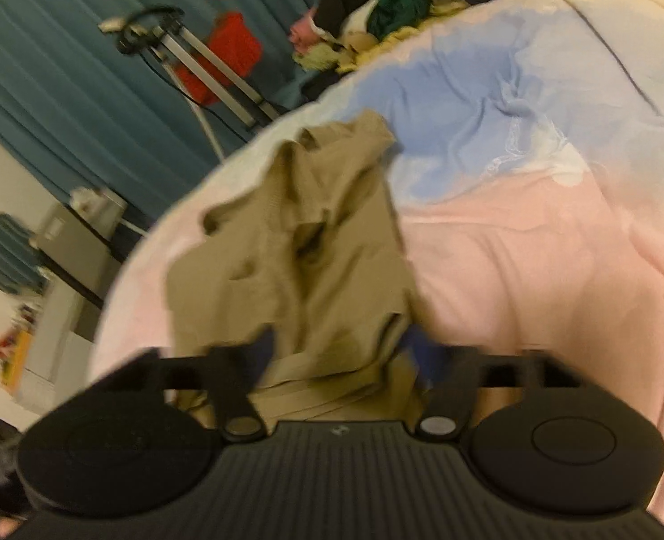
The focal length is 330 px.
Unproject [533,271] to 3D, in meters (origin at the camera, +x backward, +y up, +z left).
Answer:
(-0.148, -0.002, -0.103)

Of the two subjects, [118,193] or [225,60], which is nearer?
[225,60]

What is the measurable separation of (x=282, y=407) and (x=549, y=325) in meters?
0.14

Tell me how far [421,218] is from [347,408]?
13.0 centimetres

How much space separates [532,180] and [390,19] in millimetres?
874

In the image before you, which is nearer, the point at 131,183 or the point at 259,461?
the point at 259,461

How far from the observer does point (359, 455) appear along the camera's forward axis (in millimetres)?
53

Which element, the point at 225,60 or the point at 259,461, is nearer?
the point at 259,461

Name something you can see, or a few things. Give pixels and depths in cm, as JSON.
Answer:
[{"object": "bedspread", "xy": [538, 251], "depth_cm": 15.0}]

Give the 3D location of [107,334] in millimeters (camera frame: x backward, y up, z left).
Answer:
(-519, -126, 426)

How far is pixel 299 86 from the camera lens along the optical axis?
1.08 m

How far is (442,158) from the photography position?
0.743ft

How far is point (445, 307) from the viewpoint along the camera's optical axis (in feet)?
0.56

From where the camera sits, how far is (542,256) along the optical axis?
148 mm

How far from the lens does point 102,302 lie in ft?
3.80

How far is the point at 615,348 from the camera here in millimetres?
104

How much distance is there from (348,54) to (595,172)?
0.98m

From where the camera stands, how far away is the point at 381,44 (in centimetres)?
80.4
